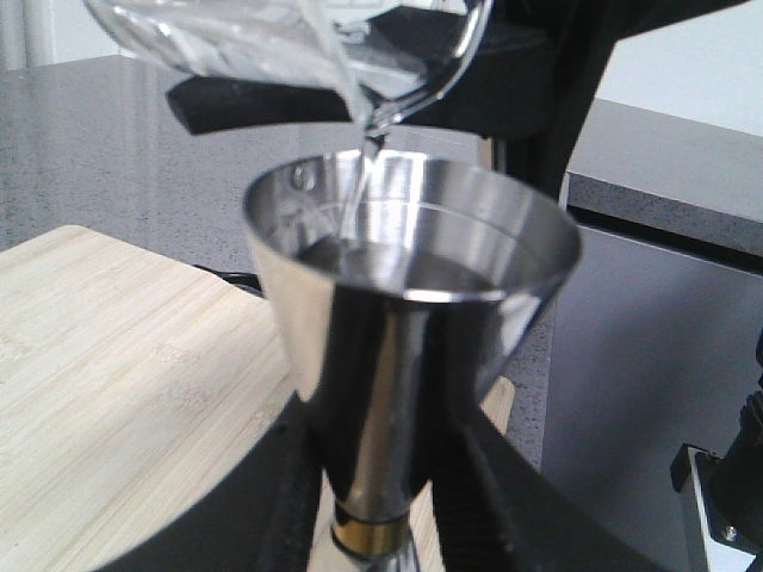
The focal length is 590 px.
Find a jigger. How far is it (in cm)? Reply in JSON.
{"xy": [398, 342], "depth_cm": 6.4}
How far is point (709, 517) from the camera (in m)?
0.360
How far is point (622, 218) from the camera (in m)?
0.683
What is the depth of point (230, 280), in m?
0.347
